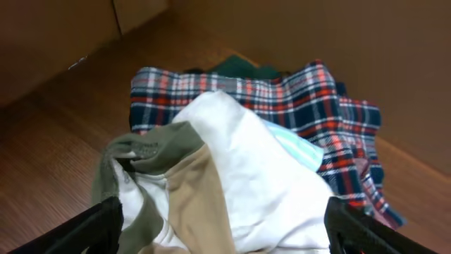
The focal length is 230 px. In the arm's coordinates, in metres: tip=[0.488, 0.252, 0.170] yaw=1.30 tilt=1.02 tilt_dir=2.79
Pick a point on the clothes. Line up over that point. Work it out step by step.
Clothes: at (232, 179)
Spot straight below the gripper: (213, 227)
Gap right in the picture ≈ 0.011 m
Gap up in the picture ≈ 0.028 m
Picture right, in the arm's axes = (cos(yaw), sin(yaw)) = (cos(1.30), sin(1.30)) = (0.267, 0.964)
Picture up, in the arm's axes = (-sin(yaw), cos(yaw)) = (-0.964, 0.267)
Move = gap right × picture right + gap up × picture up = 0.011 × (0.267, 0.964) + 0.028 × (-0.964, 0.267) = (-0.024, 0.018) m
Target = tip + move = (0.488, 0.252) + (-0.024, 0.018) = (0.464, 0.270) m
Distance to move = √((-0.024)² + 0.018²) = 0.030 m
Lined up already (within 0.02 m)? 0.030 ≥ 0.02, so no
